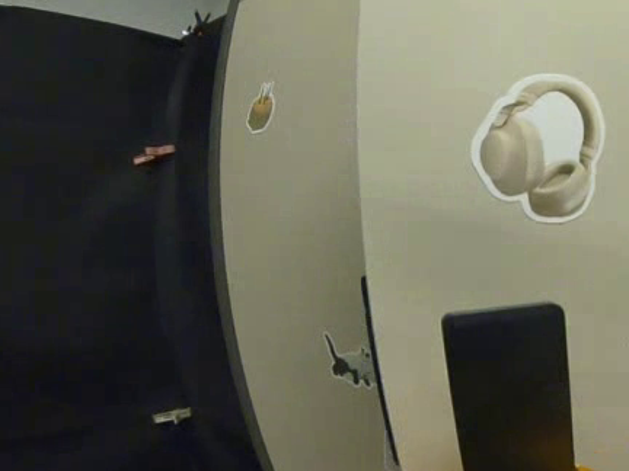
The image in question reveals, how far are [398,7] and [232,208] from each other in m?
0.195

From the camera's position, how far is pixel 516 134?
0.125 meters

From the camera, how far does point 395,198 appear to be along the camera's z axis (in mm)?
141

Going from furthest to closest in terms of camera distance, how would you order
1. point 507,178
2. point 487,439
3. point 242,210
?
point 242,210
point 507,178
point 487,439

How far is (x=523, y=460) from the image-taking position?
0.300 ft

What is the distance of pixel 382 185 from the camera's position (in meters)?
0.143

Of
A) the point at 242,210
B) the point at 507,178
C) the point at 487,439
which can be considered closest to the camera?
the point at 487,439

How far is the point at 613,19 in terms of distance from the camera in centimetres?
10.8

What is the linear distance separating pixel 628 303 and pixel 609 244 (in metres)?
0.021

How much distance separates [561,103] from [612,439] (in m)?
0.121

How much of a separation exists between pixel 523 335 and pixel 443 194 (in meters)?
0.058

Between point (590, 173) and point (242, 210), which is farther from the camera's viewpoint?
point (242, 210)

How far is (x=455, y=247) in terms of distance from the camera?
0.133m

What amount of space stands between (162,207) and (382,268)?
864 millimetres

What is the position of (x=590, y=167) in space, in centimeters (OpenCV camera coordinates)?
(7.6, -2.4, 11.4)

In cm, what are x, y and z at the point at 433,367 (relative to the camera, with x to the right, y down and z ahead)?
(3.4, 4.6, 13.4)

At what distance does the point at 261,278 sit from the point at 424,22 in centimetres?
19.7

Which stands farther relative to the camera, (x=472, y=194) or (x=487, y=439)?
(x=472, y=194)

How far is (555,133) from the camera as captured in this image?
0.119 metres

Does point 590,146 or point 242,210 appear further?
point 242,210

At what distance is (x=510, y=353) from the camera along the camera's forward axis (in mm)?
94

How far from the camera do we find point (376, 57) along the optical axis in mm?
145

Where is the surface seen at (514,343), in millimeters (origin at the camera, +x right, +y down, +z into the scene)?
(43, 28, 94)
